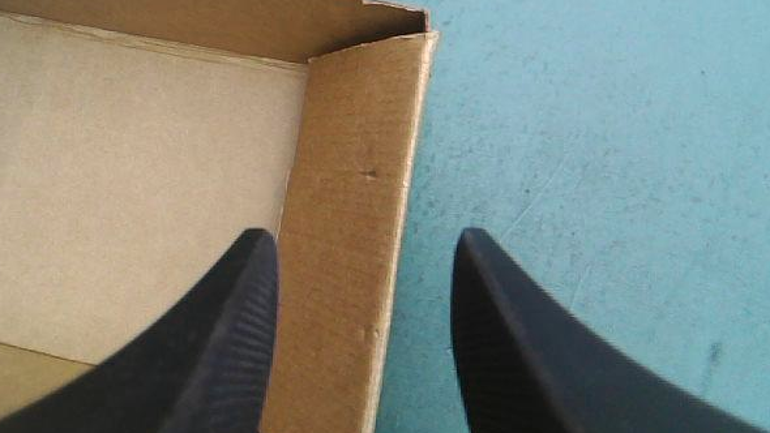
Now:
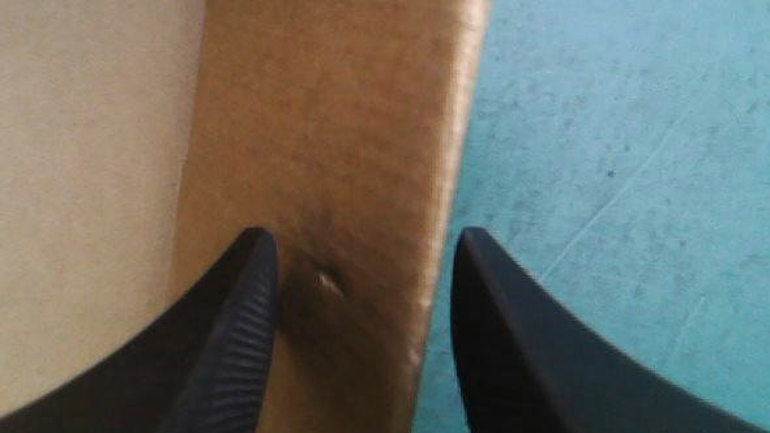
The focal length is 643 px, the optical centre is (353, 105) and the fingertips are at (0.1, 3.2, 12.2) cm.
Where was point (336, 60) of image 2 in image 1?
[362, 104]
